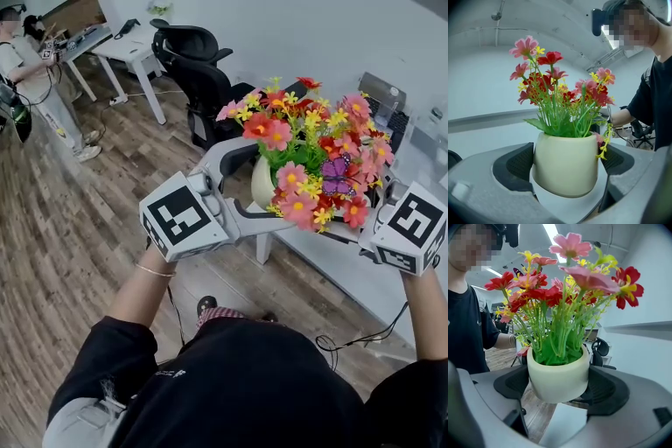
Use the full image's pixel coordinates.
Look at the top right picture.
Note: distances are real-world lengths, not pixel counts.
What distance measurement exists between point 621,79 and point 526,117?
366.1 cm

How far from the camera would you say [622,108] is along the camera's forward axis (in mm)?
1076

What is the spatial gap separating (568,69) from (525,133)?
1975mm

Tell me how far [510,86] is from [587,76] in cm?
270.5

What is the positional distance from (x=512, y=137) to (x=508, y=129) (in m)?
0.12

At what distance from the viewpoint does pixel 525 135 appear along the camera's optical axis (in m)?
0.96

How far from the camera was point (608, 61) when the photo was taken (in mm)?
2124

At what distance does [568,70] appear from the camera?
176.3 cm

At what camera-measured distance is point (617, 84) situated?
7.156ft

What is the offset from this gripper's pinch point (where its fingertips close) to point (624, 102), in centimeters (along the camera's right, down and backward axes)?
(273.4, -45.4, -195.5)

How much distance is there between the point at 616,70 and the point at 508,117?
4.01m

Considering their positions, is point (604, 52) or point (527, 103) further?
point (604, 52)

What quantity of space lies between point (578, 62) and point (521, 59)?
2029 millimetres

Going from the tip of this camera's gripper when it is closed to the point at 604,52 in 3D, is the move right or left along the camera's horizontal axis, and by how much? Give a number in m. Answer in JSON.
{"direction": "right", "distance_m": 1.687}

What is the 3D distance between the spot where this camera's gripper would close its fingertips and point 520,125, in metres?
1.07

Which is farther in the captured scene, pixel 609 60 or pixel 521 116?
pixel 609 60

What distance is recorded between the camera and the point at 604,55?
163.6cm

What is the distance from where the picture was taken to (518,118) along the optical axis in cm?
97.5

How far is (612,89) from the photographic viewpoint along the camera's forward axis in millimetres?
2400

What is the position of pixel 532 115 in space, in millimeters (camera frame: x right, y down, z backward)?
(-469, 63, -1091)

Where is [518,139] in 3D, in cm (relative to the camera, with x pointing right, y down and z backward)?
(-63.2, 40.6, -88.7)

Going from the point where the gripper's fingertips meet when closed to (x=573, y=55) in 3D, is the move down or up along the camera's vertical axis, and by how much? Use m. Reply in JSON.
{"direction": "up", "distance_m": 1.948}

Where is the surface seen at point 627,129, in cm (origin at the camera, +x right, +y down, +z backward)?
(285.2, 78.4, -194.6)

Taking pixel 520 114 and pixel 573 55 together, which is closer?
pixel 520 114

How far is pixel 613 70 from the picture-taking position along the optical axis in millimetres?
2141
